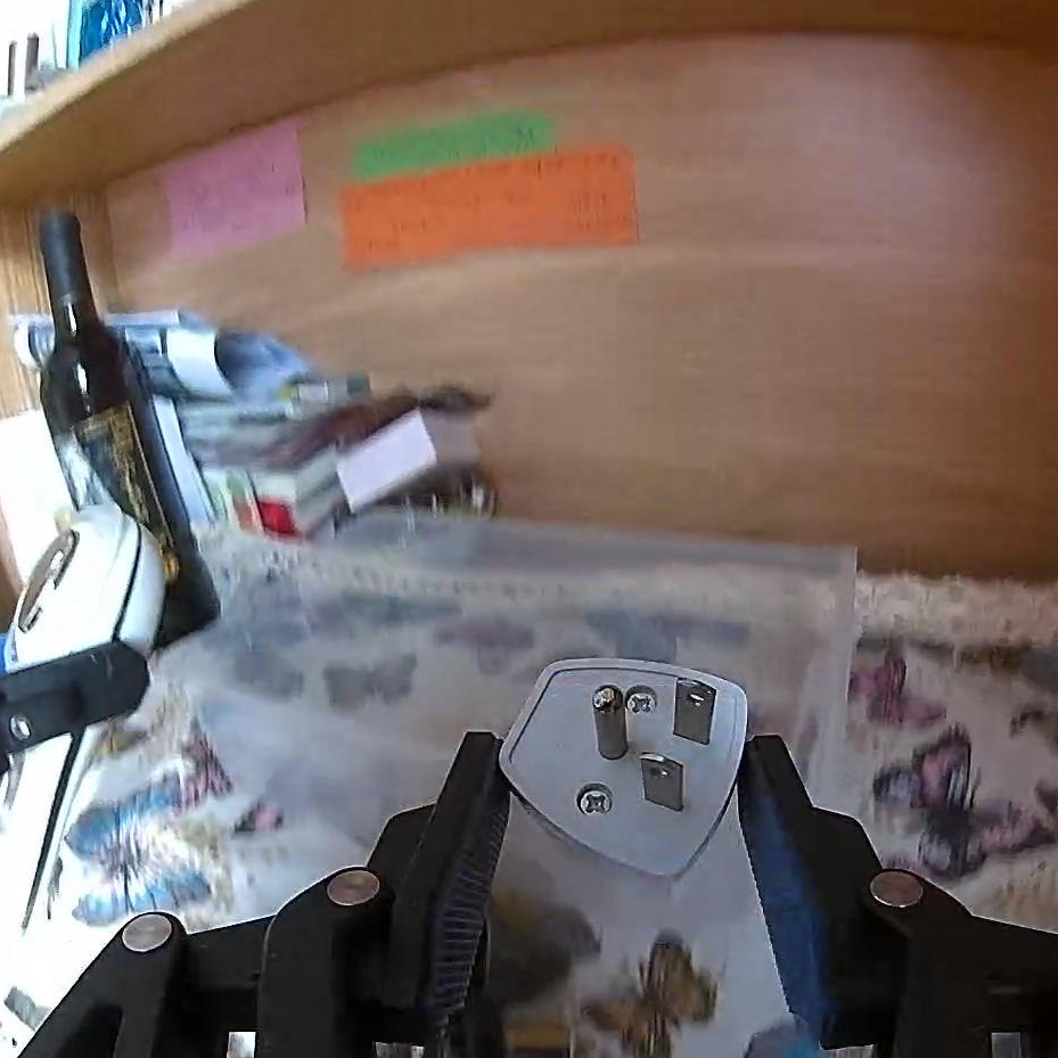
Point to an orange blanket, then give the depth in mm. This photo doesn't show any orange blanket.
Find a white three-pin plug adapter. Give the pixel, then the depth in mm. column 626, row 771, 111mm
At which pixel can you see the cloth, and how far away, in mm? column 1036, row 777, 255mm
